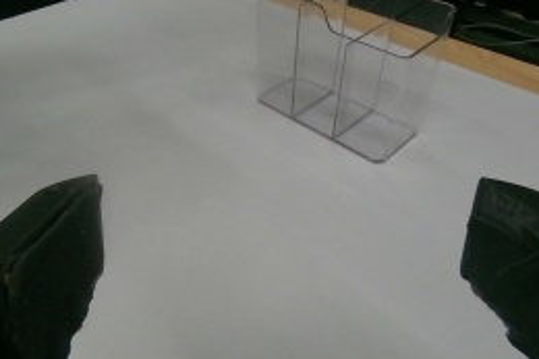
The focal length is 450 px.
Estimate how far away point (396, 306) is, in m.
0.247
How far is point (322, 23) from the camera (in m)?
0.303
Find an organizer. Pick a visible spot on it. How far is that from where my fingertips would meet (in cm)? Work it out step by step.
Where the fingertips would meet: pixel (273, 214), depth ≈ 11.2 cm
Organizer: pixel (367, 92), depth ≈ 30.3 cm
Forward = object depth - fingertip depth = 30.3 - 11.2 = 19.1 cm
Right of the fingertips ≈ 7.9 cm
Down from the fingertips ≈ -6.8 cm
Distance = √(forward² + right² + down²) = √(19.1² + 7.9² + (-6.8)²) = 21.8 cm
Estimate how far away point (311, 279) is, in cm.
26.0
